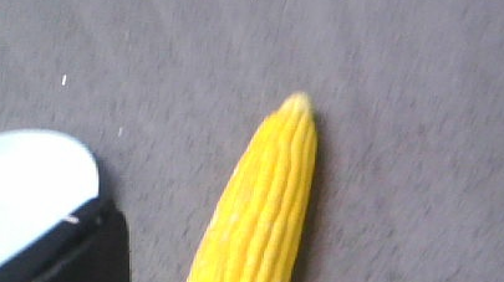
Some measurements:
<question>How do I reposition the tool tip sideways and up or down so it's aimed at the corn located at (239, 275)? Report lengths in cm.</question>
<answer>4.1 centimeters left and 13.1 centimeters down, roughly.</answer>
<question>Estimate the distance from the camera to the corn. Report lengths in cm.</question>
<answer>Estimated at 30.3 centimeters.</answer>
